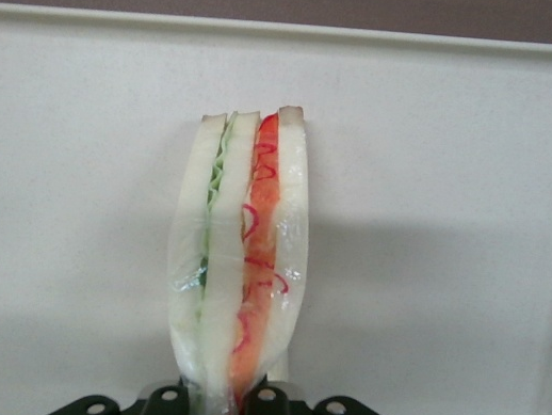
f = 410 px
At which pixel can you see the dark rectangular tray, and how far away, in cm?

I don't see the dark rectangular tray anywhere in the frame.

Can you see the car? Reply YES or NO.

NO

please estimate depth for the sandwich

13.1 cm

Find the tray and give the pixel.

(x=46, y=182)

